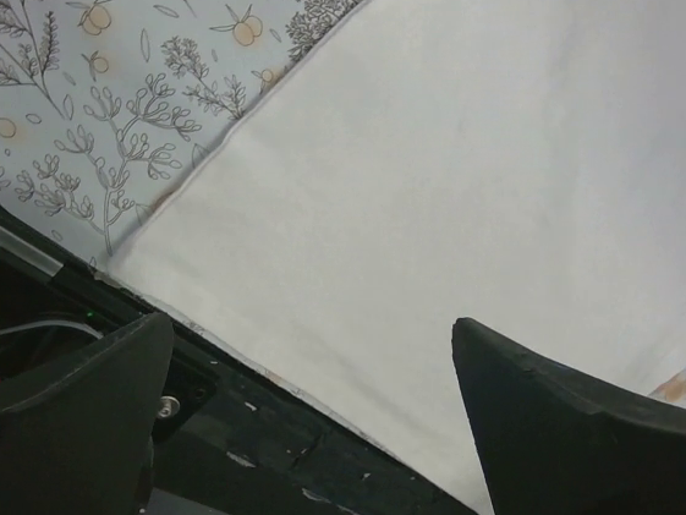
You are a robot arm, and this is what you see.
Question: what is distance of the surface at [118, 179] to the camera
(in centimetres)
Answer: About 24.7 centimetres.

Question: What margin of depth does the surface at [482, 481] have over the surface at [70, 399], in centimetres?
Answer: Close to 40.0 centimetres.

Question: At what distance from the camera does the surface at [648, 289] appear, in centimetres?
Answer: Roughly 42.5 centimetres.

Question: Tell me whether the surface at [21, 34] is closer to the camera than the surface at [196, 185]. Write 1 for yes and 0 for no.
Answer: 1

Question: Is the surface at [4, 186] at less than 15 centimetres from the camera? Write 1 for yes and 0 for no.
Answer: 0

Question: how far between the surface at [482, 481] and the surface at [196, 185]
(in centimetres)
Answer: Looks like 41.4 centimetres.

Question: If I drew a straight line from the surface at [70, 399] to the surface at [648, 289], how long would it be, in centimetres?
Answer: It's about 46.3 centimetres.

